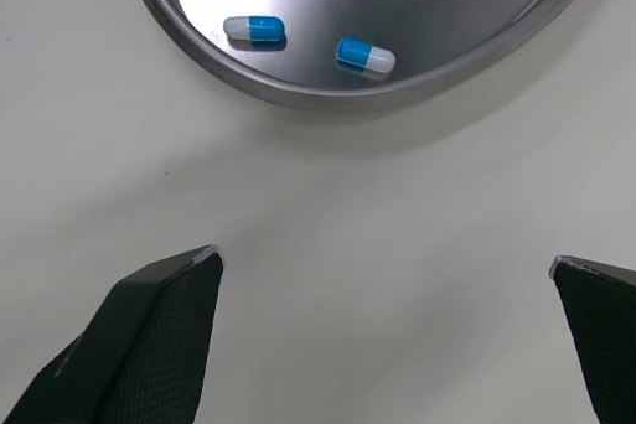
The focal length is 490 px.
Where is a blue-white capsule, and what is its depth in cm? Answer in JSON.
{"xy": [238, 27], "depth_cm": 16.1}
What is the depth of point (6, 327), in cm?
15.0
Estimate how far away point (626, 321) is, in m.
0.08
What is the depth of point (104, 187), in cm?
15.3
